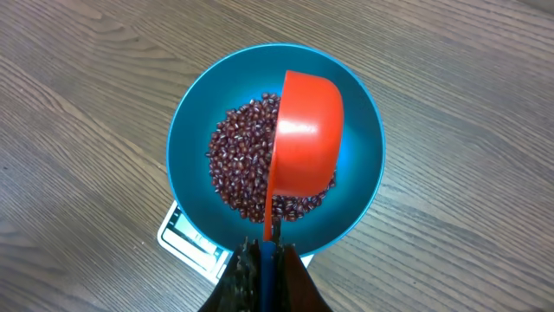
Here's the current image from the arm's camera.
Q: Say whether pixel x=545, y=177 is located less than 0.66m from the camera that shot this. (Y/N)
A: Y.
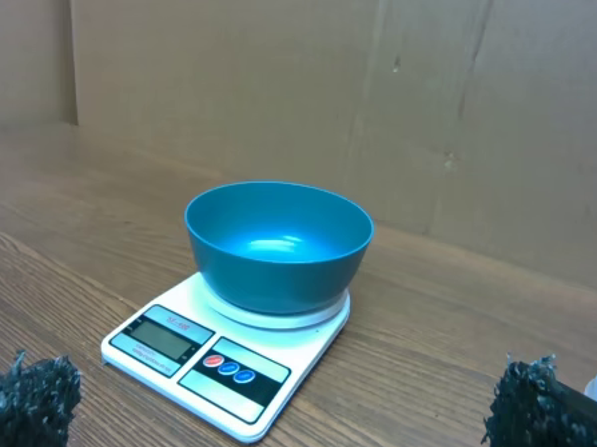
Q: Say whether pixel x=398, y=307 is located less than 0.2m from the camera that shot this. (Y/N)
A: N.
